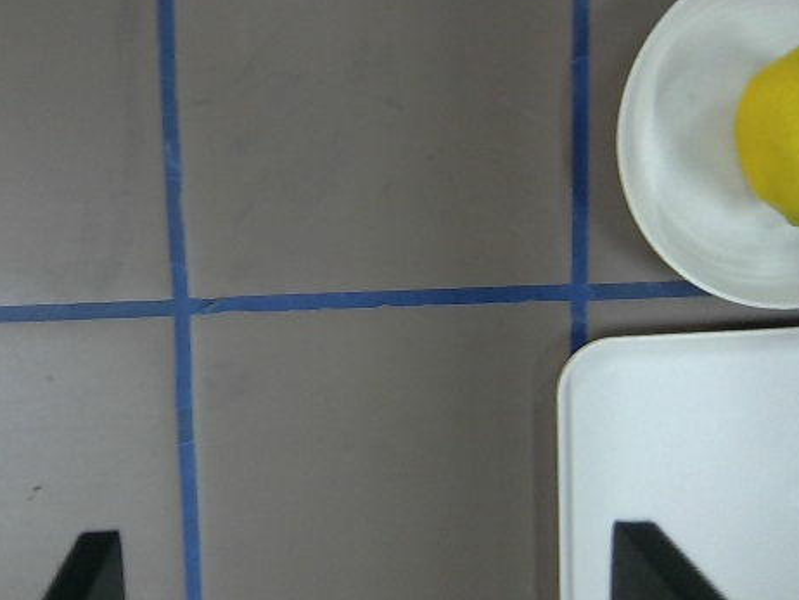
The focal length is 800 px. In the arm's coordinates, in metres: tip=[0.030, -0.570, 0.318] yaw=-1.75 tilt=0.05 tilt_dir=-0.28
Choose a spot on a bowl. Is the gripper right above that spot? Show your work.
Bowl: at (773, 2)
Spot straight below the gripper: (325, 322)
Gap right in the image: about 0.257 m
Gap up in the image: about 0.179 m
Image right, in the arm's axes = (cos(yaw), sin(yaw)) = (cos(-1.75), sin(-1.75)) = (-0.178, -0.984)
Image up, in the arm's axes = (-sin(yaw), cos(yaw)) = (0.984, -0.178)
Move = gap right * image right + gap up * image up = 0.257 * (-0.178, -0.984) + 0.179 * (0.984, -0.178) = (0.130, -0.285) m
Goal = tip + move = (0.030, -0.570) + (0.130, -0.285) = (0.160, -0.855) m
Length of the move = sqrt(0.130^2 + (-0.285)^2) = 0.313 m
Lined up (within 0.02 m)? 0.313 >= 0.02, so no
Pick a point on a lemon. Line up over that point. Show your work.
Lemon: at (796, 102)
Spot straight below the gripper: (325, 322)
Gap right in the image: about 0.244 m
Gap up in the image: about 0.116 m
Image right, in the arm's axes = (cos(yaw), sin(yaw)) = (cos(-1.75), sin(-1.75)) = (-0.178, -0.984)
Image up, in the arm's axes = (-sin(yaw), cos(yaw)) = (0.984, -0.178)
Move = gap right * image right + gap up * image up = 0.244 * (-0.178, -0.984) + 0.116 * (0.984, -0.178) = (0.071, -0.261) m
Goal = tip + move = (0.030, -0.570) + (0.071, -0.261) = (0.101, -0.831) m
Length of the move = sqrt(0.071^2 + (-0.261)^2) = 0.270 m
Lined up to begin with (within 0.02 m)? 0.270 >= 0.02, so no
